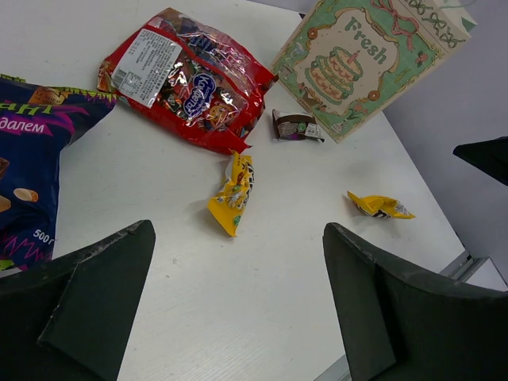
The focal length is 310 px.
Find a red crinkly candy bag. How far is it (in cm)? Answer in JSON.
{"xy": [180, 71], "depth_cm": 43.0}
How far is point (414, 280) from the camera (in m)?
0.078
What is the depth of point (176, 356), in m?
0.326
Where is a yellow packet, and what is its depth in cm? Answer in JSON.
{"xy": [226, 206], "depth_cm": 40.3}
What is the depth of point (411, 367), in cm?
7.3
